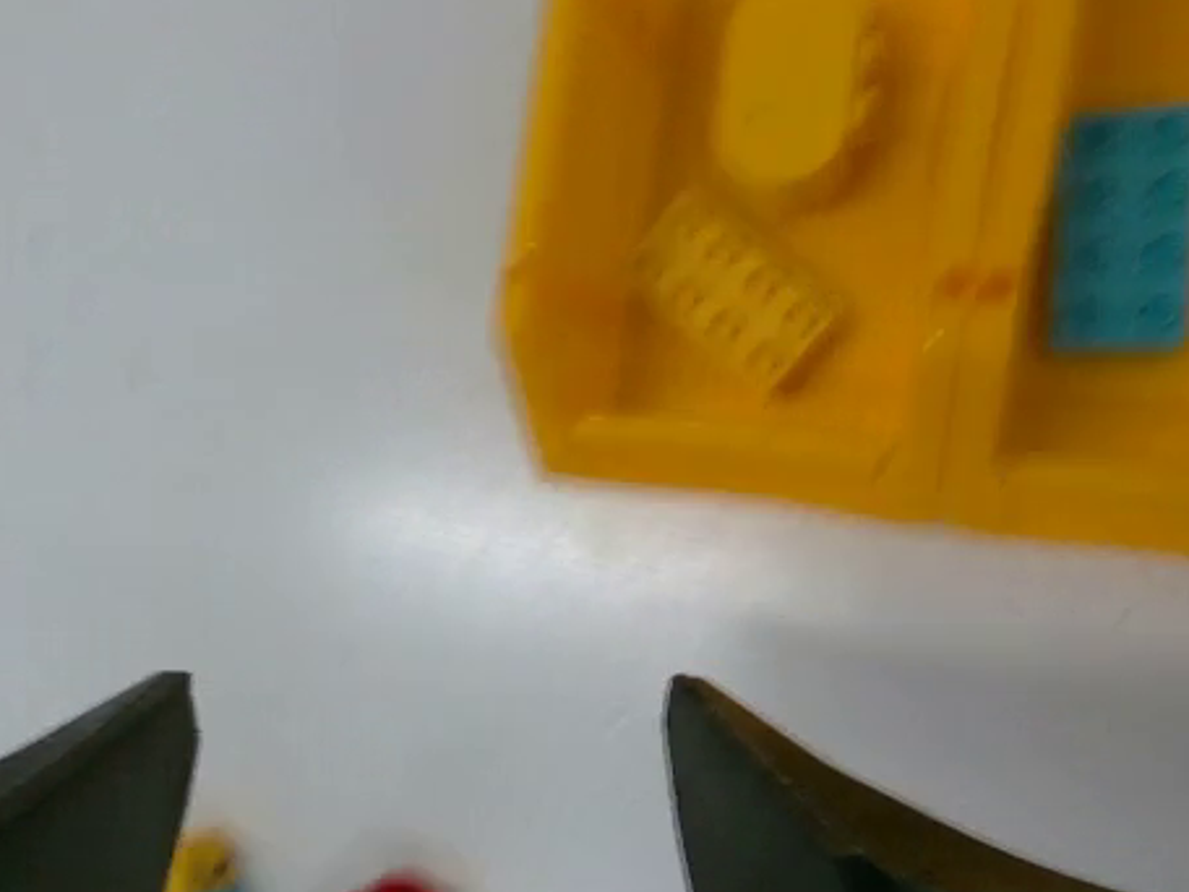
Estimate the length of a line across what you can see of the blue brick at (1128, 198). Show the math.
Physical size ≈ 6.8 cm
Endpoints: (1121, 350), (1133, 108)
Apparent size = sqrt((1133 - 1121)^2 + (350 - 108)^2) = 242 px
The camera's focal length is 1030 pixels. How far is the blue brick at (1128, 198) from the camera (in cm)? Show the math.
Depth = focal length * physical size / apparent size = 1030 * 6.8 / 242 = 28.9 cm
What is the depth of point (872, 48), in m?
0.31
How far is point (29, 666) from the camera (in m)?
0.49
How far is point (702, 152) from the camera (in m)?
0.33
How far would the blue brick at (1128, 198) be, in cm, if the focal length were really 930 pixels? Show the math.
Depth = focal length * physical size / apparent size = 930 * 6.8 / 242 = 26.1 cm
